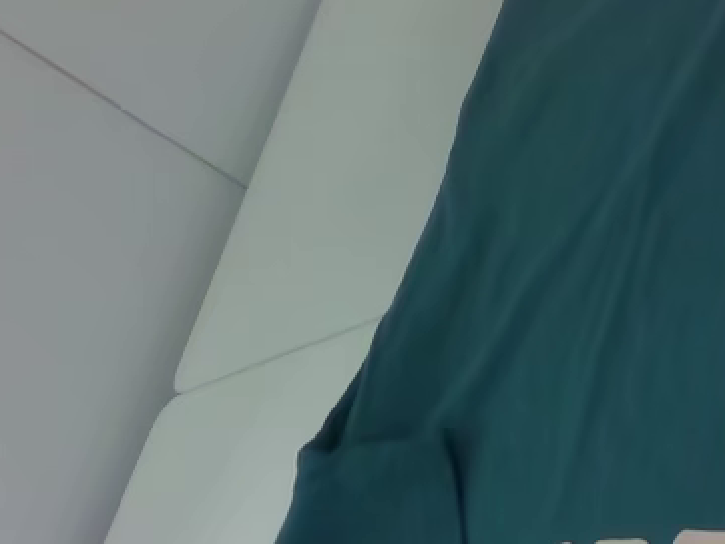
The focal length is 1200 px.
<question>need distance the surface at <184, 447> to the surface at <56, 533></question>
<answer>138 mm</answer>
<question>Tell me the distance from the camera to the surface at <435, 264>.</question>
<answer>670 mm</answer>
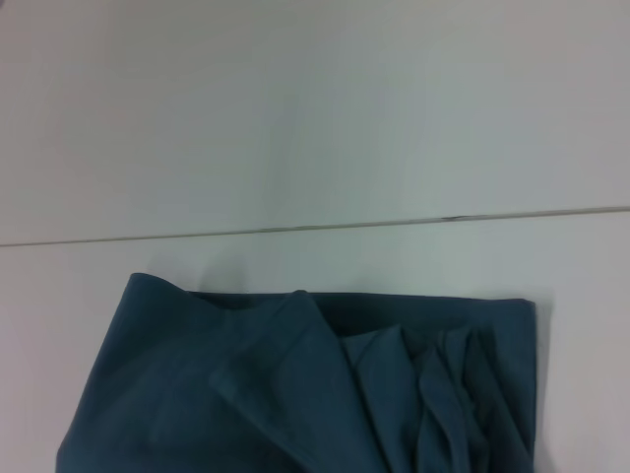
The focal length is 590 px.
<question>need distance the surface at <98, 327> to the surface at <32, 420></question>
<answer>82 mm</answer>
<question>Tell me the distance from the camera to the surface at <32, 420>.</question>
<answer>456 mm</answer>
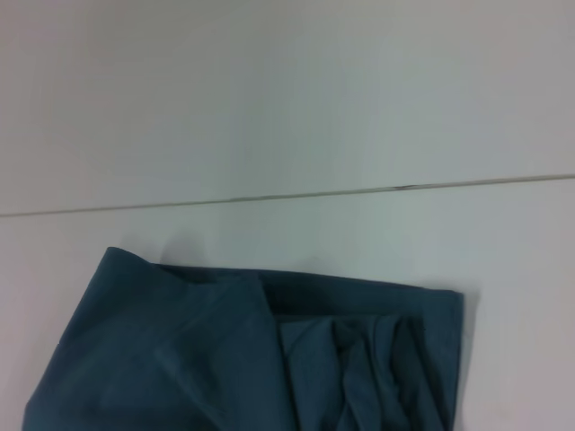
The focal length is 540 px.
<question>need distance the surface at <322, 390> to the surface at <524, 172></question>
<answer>192 mm</answer>
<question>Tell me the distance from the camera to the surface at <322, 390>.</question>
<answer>291 mm</answer>
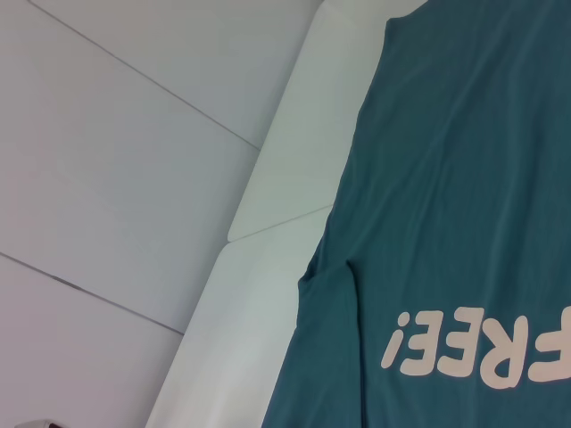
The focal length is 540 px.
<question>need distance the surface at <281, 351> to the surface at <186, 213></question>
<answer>425 mm</answer>
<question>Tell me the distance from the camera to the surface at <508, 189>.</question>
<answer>434 mm</answer>
